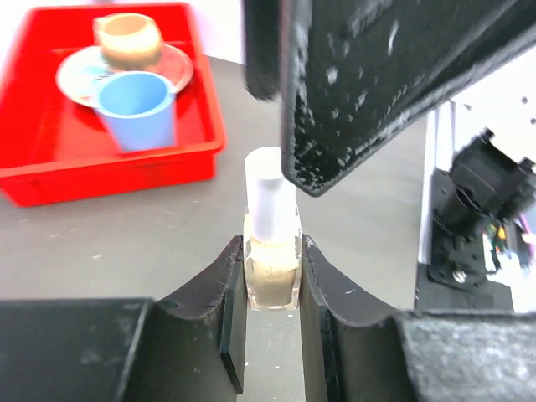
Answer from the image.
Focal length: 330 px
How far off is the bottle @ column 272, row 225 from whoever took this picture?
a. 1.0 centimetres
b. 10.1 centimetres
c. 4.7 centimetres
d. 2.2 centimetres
b.

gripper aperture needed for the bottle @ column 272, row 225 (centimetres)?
1.9 centimetres

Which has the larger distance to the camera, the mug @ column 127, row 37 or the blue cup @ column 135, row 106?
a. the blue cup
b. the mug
b.

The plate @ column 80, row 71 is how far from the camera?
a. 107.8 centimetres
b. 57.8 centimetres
b.

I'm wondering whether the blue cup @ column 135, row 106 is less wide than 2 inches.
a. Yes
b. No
b.

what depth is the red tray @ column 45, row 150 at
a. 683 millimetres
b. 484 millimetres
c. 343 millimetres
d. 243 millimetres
b.

